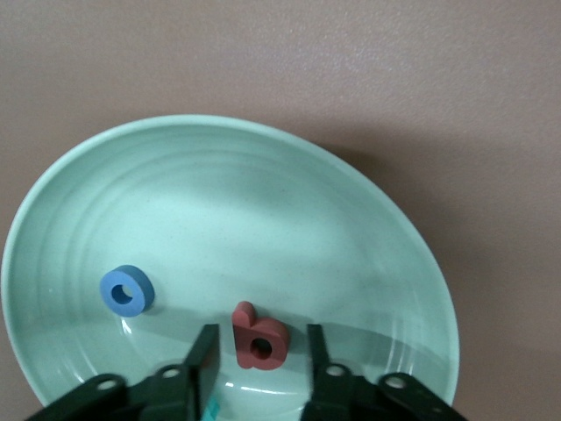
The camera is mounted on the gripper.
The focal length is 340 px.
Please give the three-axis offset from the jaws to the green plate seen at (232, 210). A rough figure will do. 1 centimetre to the left / 7 centimetres up / 1 centimetre back
